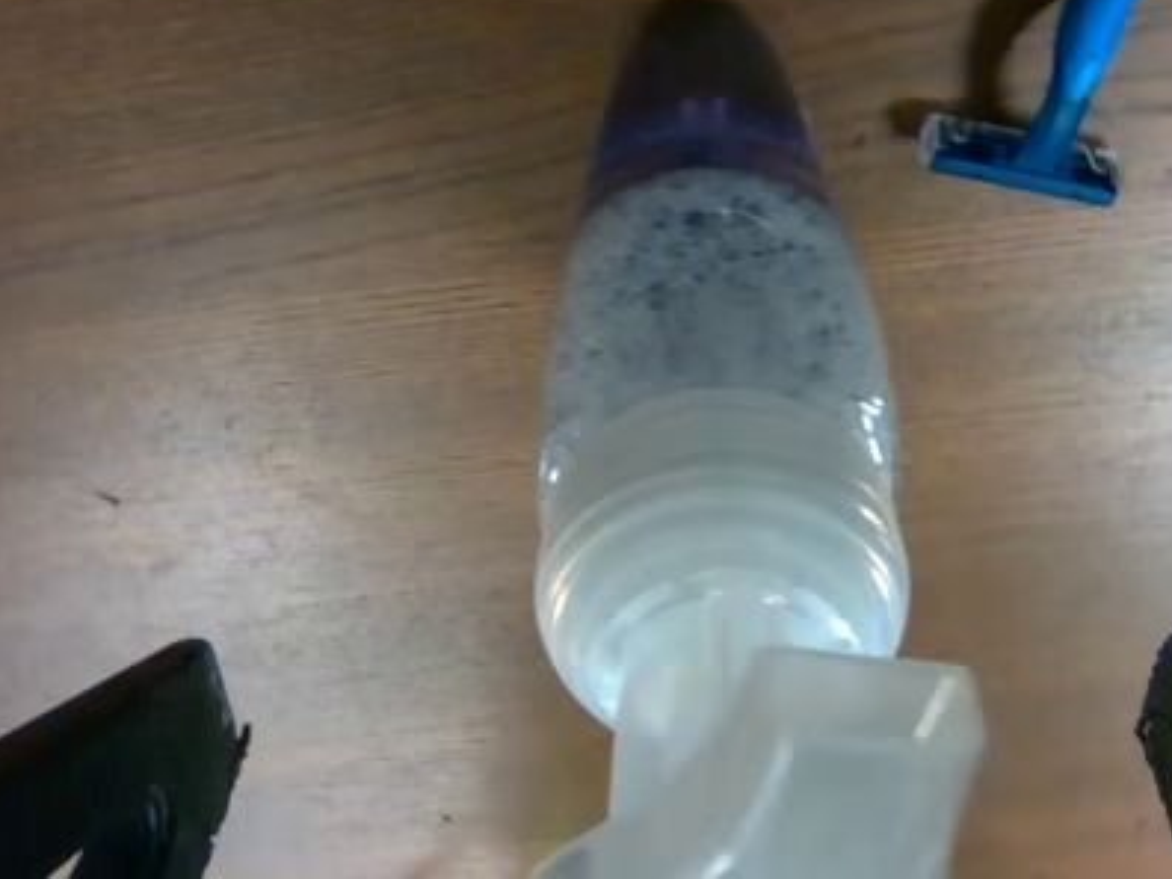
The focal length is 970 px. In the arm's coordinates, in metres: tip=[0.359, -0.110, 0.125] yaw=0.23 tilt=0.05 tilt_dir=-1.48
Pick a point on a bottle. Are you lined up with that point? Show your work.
Bottle: pixel (714, 377)
Where the gripper would land: (691, 688)
Error right in the image ≈ 0.002 m
Error up in the image ≈ 0.022 m
Image right, in the arm's axes = (cos(yaw), sin(yaw)) = (cos(0.23), sin(0.23)) = (0.974, 0.228)
Image up, in the arm's axes = (-sin(yaw), cos(yaw)) = (-0.228, 0.974)
Move = error right × image right + error up × image up = 0.002 × (0.974, 0.228) + 0.022 × (-0.228, 0.974) = (-0.003, 0.022) m
Goal = tip + move = (0.359, -0.110) + (-0.003, 0.022) = (0.356, -0.088) m
Distance to move = √((-0.003)² + 0.022²) = 0.022 m
Lined up (within 0.02 m)? 0.022 ≥ 0.02, so no
